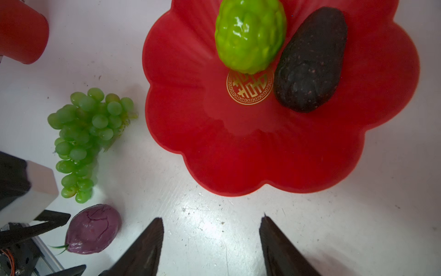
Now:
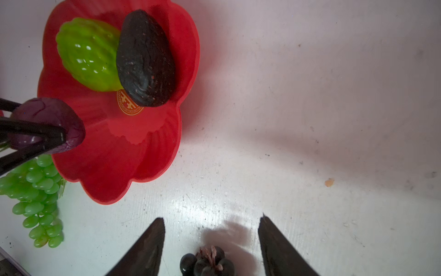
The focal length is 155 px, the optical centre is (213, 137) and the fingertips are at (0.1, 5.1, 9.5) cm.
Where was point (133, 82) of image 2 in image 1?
[313, 82]
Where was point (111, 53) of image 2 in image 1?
[279, 37]
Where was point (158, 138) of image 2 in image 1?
[271, 140]
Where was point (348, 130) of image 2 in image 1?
out of view
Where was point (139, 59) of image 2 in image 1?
[335, 64]
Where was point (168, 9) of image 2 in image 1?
[378, 27]
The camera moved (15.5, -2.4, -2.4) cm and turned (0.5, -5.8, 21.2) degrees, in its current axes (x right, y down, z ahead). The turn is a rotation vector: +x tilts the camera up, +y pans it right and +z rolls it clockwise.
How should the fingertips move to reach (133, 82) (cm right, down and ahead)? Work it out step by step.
Match in image 1: (313, 82)
Lens distortion: small
With the camera's turn undone = (313, 82) rotated by (-0.5, 5.8, -21.2) degrees = (307, 43)
Parallax in x = 307 - 133 = 174 px
Pixels from centre = 307 - 213 = 94 px
Depth = (focal length * move right - pixels from centre * move ahead) / parallax = (155 * 15.5 - 94 * (-2.4)) / 174 = (2402.5 - (-225.6)) / 174 = 2628.1 / 174 = 15.1 cm
Right of the camera: about -7.8 cm
Down from the camera: about -5.1 cm
Offset = (right, down, depth) - fingertips = (-7.8, -5.1, 15.1) - (0.1, 5.1, 9.5) = (-7.9, -10.2, 5.6) cm
Between the fingers? no
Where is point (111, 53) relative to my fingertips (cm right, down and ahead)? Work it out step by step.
Match in image 1: (279, 37)
Lens distortion: small
With the camera's turn undone = (279, 37) rotated by (-0.5, 5.8, -21.2) degrees = (255, 15)
Parallax in x = 255 - 111 = 144 px
Pixels from centre = 255 - 213 = 42 px
Depth = (focal length * move right - pixels from centre * move ahead) / parallax = (155 * 15.5 - 42 * (-2.4)) / 144 = (2402.5 - (-100.8)) / 144 = 2503.3 / 144 = 17.4 cm
Right of the camera: about -11.5 cm
Down from the camera: about -8.9 cm
Offset = (right, down, depth) - fingertips = (-11.5, -8.9, 17.4) - (0.1, 5.1, 9.5) = (-11.6, -14.0, 7.9) cm
Between the fingers? no
